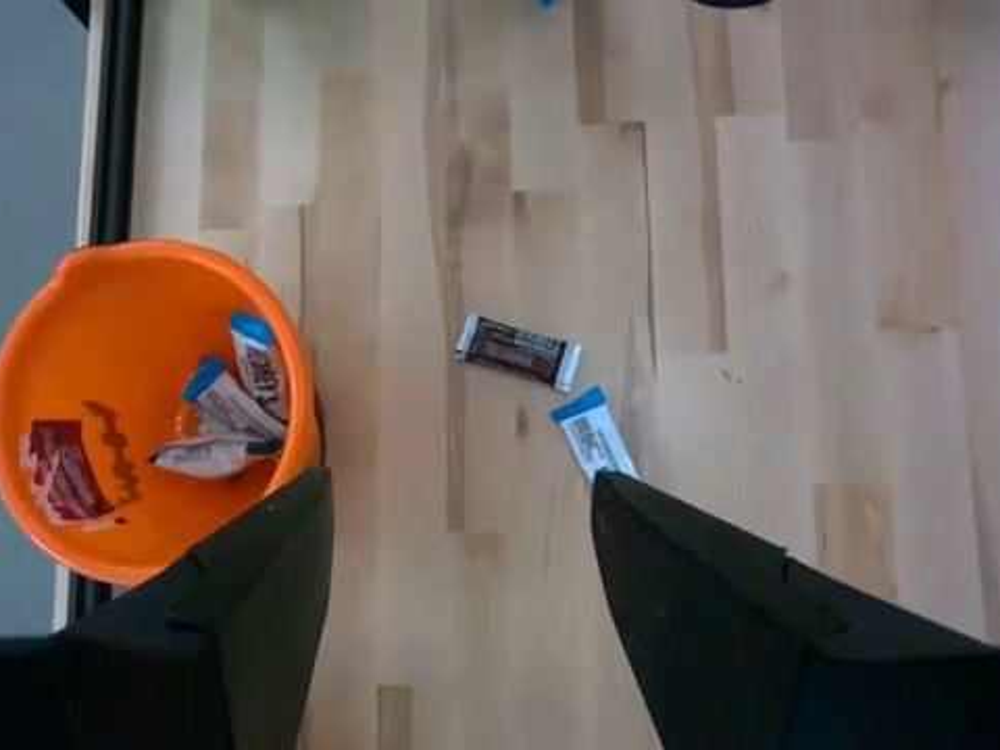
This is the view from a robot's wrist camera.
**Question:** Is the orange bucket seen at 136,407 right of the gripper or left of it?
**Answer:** Left.

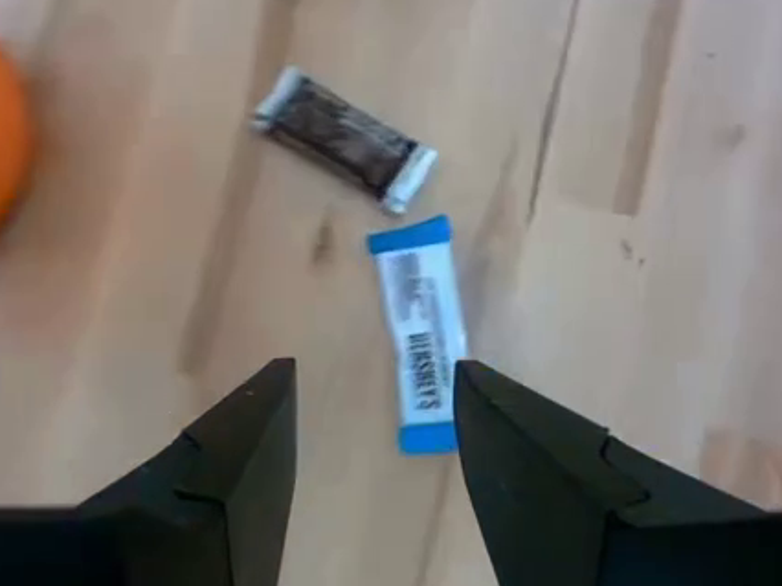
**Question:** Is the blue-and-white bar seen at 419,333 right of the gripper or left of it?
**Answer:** Right.

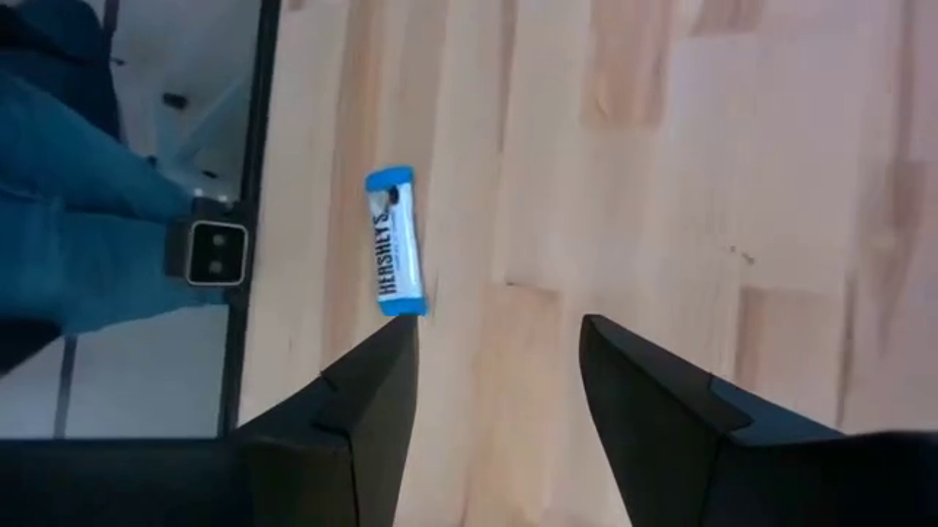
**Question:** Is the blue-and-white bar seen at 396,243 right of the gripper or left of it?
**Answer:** Left.

